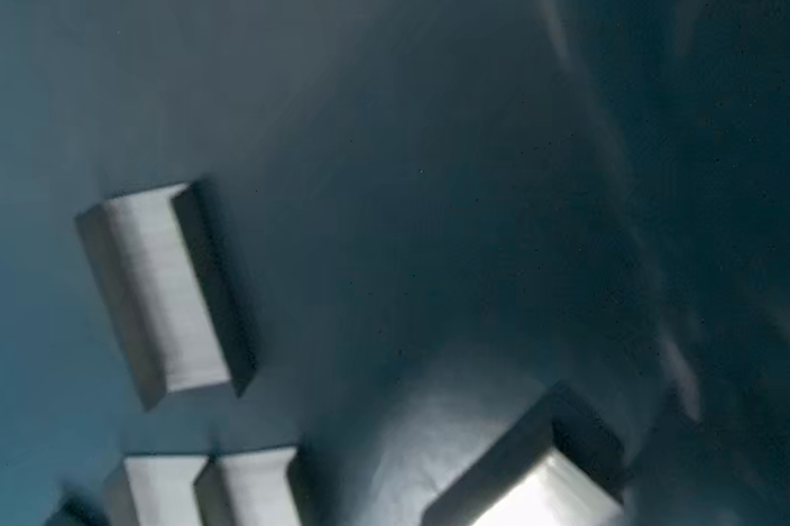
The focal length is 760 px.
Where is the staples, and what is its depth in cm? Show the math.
Position in the image: (161, 288)
Opposite edges: (132, 194), (197, 387)
Apparent span = sqrt((197 - 132)^2 + (387 - 194)^2) = 204 px
True span: about 2.6 cm
Distance from the camera = focal length * true span / apparent span = 760 * 2.6 / 204 = 9.7 cm
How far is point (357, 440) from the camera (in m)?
0.103
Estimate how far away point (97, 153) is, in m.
0.094
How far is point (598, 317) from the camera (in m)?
0.093
